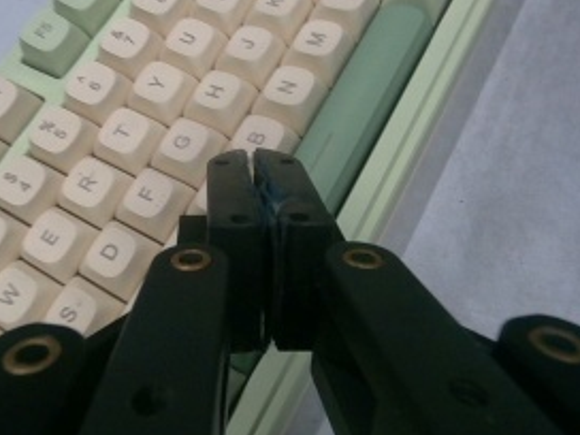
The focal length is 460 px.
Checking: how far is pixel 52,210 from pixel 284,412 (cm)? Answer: About 8.5 centimeters
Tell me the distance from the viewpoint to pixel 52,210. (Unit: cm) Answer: About 12.5 centimeters
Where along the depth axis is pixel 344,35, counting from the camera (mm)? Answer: About 141 millimeters
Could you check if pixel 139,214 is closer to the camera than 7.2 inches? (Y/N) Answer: Y
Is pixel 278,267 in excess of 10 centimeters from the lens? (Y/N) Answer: N
